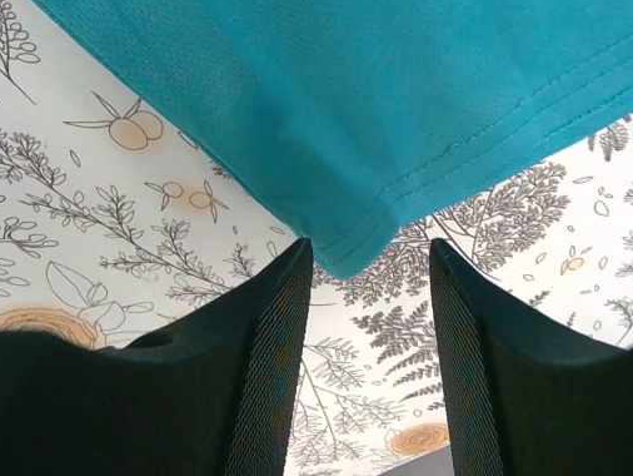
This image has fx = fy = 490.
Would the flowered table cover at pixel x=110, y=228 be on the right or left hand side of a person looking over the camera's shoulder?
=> left
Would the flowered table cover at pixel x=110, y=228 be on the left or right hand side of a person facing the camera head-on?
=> right
